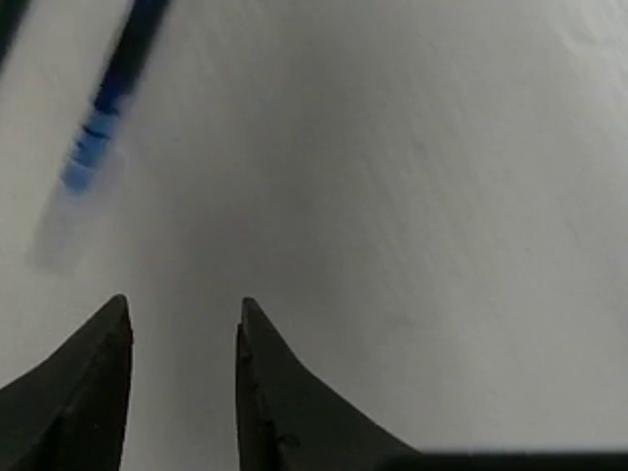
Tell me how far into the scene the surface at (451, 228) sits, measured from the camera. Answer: 208 mm
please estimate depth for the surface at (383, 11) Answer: 194 mm
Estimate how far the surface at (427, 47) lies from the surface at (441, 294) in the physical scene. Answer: 65 mm
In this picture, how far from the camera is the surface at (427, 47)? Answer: 194 mm
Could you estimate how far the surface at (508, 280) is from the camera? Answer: 210 mm
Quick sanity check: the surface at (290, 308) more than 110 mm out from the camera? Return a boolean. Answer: true
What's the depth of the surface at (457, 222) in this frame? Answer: 207 mm
